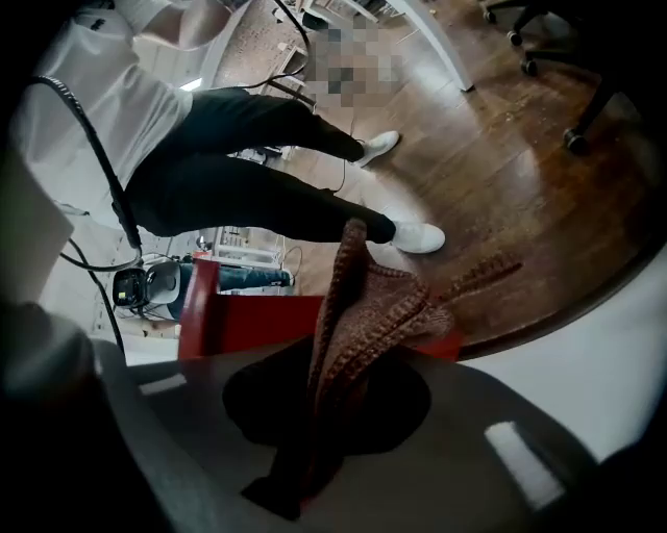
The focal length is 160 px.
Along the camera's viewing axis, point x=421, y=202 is 49.1 cm out.
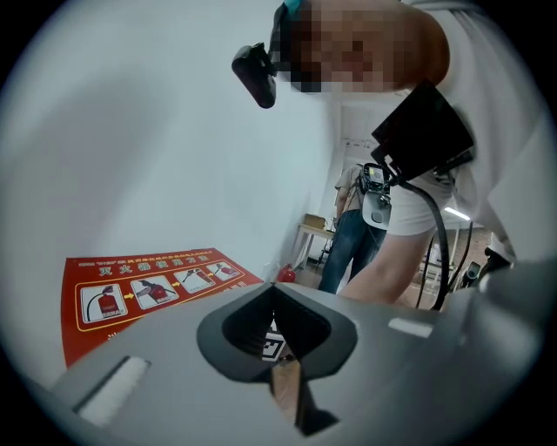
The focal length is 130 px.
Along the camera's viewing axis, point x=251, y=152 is 42.3 cm out.
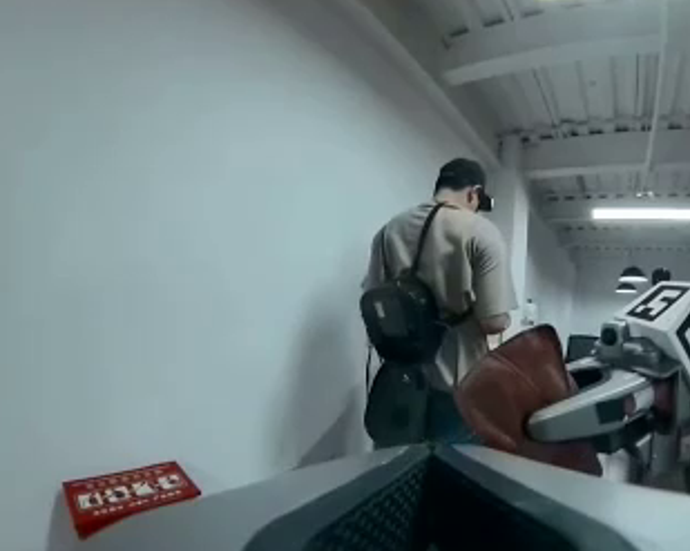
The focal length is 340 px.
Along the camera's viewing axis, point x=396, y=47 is 177.5 cm out.
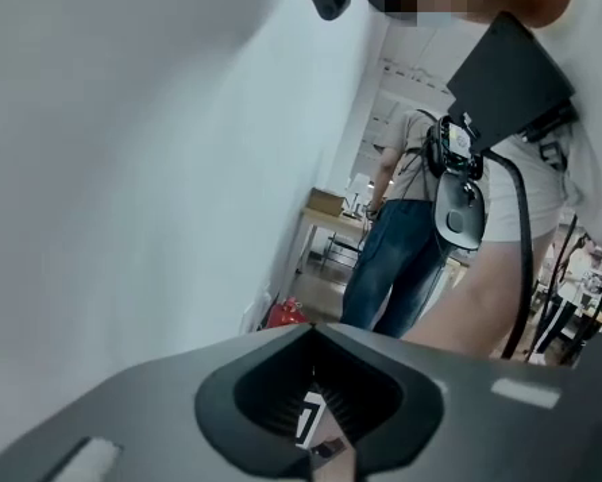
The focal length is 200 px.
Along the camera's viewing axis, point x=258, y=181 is 39.8 cm out.
